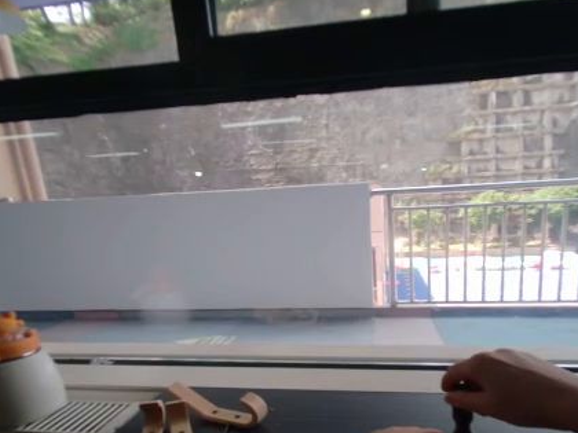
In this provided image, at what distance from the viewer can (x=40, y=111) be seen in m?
0.829

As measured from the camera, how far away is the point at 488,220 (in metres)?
3.052

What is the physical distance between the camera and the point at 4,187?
3872 millimetres

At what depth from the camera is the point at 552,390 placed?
247mm
